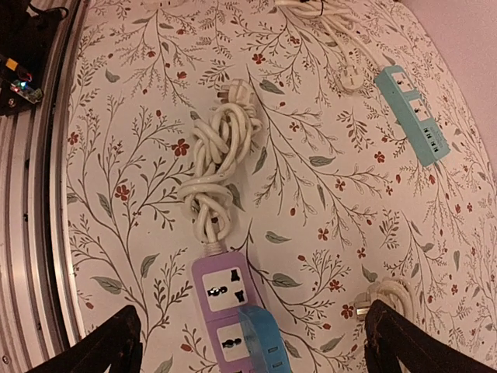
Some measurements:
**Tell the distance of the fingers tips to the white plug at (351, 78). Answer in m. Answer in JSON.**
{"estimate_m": 0.364}

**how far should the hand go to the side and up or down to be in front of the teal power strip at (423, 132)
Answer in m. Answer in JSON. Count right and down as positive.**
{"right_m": 0.252, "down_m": -0.021}

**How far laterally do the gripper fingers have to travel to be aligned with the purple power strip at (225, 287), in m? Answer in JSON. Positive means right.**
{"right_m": -0.021}

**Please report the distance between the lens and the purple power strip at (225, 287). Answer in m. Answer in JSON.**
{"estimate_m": 0.215}

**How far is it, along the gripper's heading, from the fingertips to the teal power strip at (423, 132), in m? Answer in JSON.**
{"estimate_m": 0.260}

